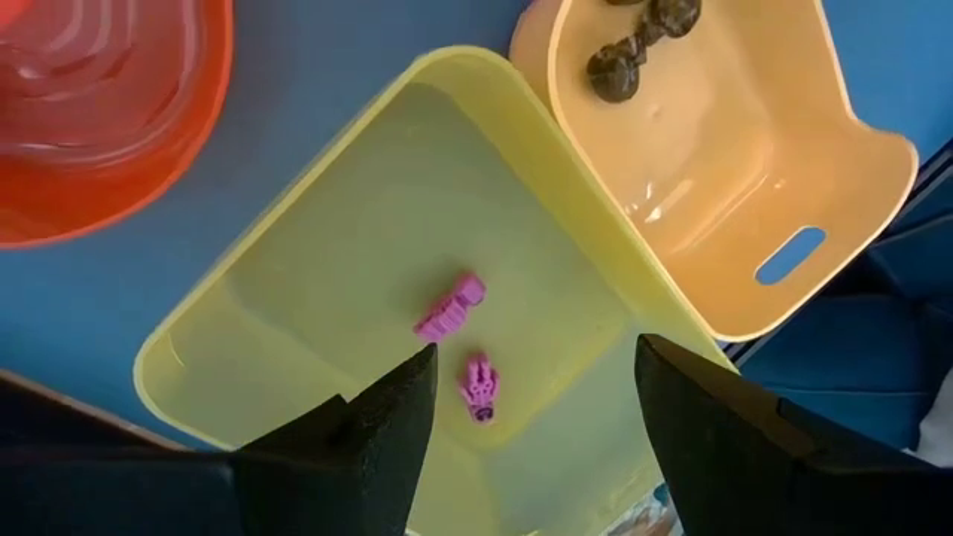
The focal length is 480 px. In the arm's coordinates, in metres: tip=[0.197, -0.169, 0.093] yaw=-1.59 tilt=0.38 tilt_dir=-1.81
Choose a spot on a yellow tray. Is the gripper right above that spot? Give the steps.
Yellow tray: pixel (298, 328)
Spot straight below the gripper: (417, 224)
Offset right in the image ≈ -0.051 m
Offset up in the image ≈ -0.039 m
Image right, in the arm's axes = (cos(yaw), sin(yaw)) = (cos(-1.59), sin(-1.59)) = (-0.019, -1.000)
Image up, in the arm's axes = (-sin(yaw), cos(yaw)) = (1.000, -0.019)
Move = offset right · image right + offset up · image up = -0.051 · (-0.019, -1.000) + (-0.039) · (1.000, -0.019) = (-0.038, 0.052) m
Goal = tip + move = (0.197, -0.169) + (-0.038, 0.052) = (0.159, -0.117) m
Length of the move = √((-0.038)² + 0.052²) = 0.064 m
Lined up (within 0.02 m)? 0.064 ≥ 0.02, so no
